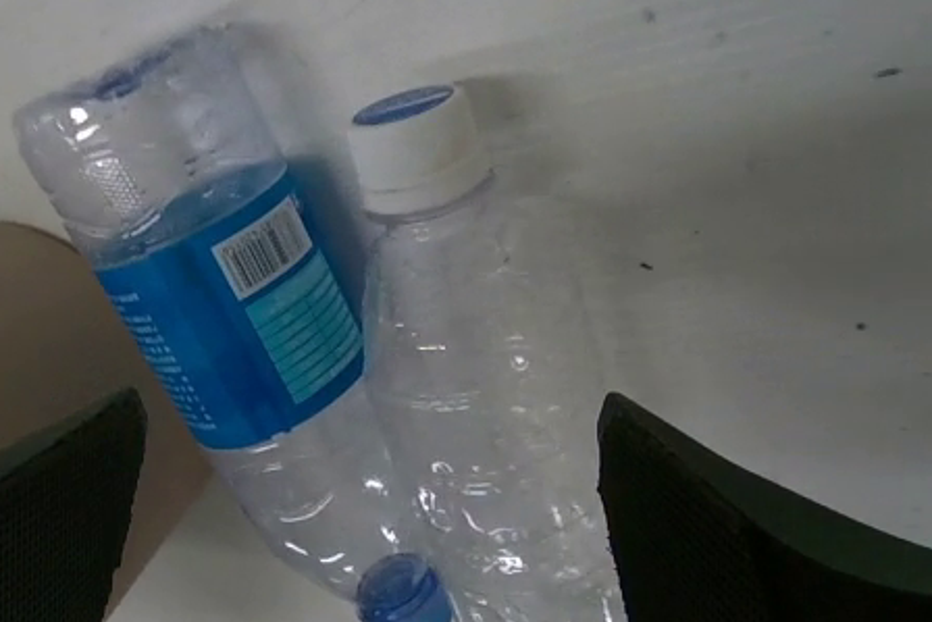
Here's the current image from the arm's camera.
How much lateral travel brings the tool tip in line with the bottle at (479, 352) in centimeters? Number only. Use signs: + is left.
-2.6
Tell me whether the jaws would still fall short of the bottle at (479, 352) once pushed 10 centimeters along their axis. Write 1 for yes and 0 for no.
0
